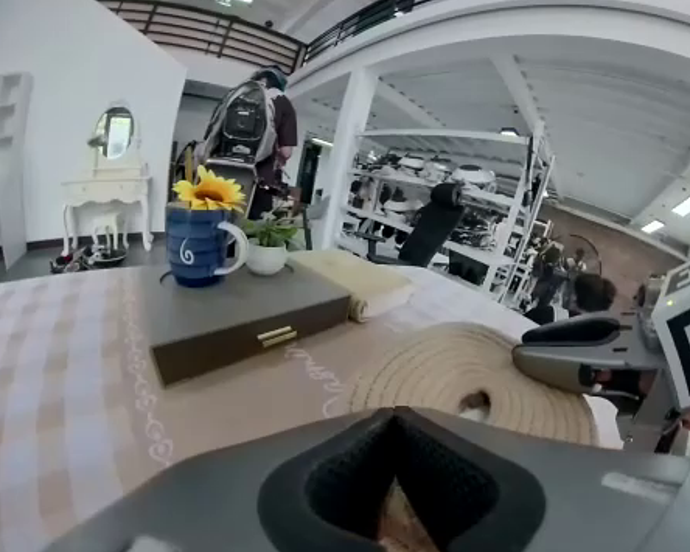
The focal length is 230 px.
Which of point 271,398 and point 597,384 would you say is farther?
point 271,398

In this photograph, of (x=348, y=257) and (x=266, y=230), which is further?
(x=348, y=257)

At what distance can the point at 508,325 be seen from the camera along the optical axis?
44.0 cm

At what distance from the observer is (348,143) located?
8.263 ft

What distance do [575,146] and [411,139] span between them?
269.8 cm

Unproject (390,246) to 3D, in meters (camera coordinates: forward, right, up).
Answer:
(2.897, 0.565, 0.376)

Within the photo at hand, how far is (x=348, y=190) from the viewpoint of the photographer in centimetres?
276.6

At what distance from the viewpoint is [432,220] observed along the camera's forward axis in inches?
56.21

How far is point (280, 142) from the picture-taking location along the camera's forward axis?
1.29 m

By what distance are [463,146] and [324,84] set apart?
2436 millimetres

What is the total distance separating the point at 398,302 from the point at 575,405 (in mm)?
320

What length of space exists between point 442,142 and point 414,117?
6.899 feet

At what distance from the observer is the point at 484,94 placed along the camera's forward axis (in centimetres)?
220.5

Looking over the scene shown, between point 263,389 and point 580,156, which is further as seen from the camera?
point 580,156

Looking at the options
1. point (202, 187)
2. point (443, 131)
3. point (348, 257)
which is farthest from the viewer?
point (443, 131)

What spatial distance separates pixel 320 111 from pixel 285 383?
5646mm

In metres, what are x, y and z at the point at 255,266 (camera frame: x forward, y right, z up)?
(0.327, -0.124, 0.013)

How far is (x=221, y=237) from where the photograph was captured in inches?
10.34

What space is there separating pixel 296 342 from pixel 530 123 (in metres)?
3.51

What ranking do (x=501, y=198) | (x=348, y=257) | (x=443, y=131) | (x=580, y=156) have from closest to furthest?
(x=348, y=257) < (x=501, y=198) < (x=443, y=131) < (x=580, y=156)

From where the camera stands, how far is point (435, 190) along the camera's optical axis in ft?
4.67

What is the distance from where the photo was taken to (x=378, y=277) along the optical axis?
1.430 ft

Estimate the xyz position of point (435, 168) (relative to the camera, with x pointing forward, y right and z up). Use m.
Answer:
(1.750, 0.715, 0.900)
